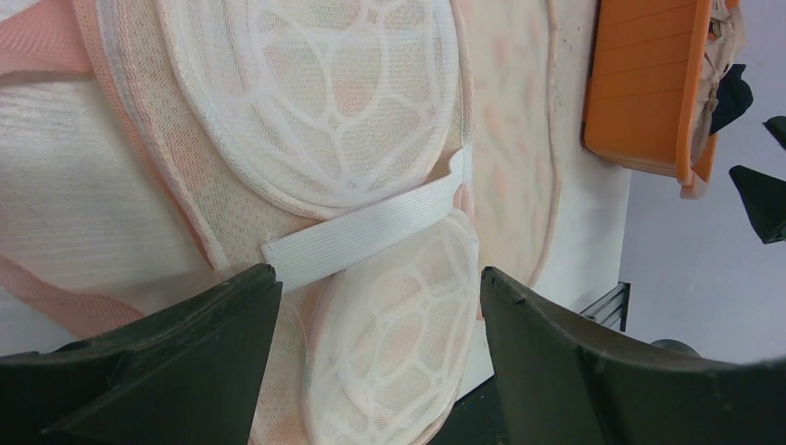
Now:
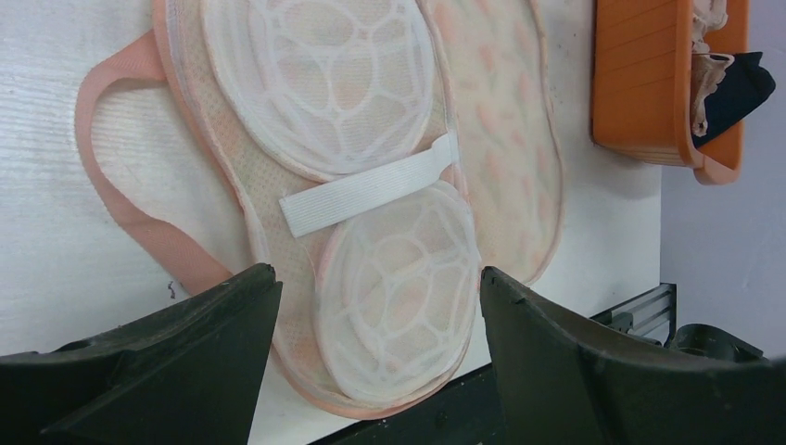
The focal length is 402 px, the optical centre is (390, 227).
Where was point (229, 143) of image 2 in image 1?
[194, 171]
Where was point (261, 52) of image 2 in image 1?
[241, 33]
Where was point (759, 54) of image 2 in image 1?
[743, 66]
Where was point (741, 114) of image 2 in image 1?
[718, 127]
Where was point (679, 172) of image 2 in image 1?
[652, 178]
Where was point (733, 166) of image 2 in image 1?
[706, 178]
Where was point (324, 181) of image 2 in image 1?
[322, 218]
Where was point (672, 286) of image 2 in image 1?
[626, 285]
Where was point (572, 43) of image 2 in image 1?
[576, 37]
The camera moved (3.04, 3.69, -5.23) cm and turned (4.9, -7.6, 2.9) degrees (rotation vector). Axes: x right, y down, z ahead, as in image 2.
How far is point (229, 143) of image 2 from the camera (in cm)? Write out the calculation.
Match in image 1: (194, 171)
Lens distortion: small
With the camera's turn undone = (194, 171) rotated by (-4.9, 7.6, -2.9) degrees = (256, 216)
Shift in y = 216 - 143 = 73 px
Pixels from centre = 216 - 227 = -11 px
Depth = (focal length * move down - pixels from centre * move ahead) / shift = (402 * 3.69 - (-11) * (-5.23)) / 73 = (1483.38 - 57.53) / 73 = 1425.85 / 73 = 19.5 cm
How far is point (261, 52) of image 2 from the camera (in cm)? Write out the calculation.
Match in image 1: (241, 33)
Lens distortion: small
With the camera's turn undone = (241, 33) rotated by (-4.9, 7.6, -2.9) degrees = (295, 86)
Shift in x = 295 - 261 = 34 px
Pixels from centre = 295 - 390 = -95 px
Depth = (focal length * move right - pixels from centre * move ahead) / shift = (402 * 3.04 - (-95) * (-5.23)) / 34 = (1222.08 - 496.85) / 34 = 725.23 / 34 = 21.3 cm
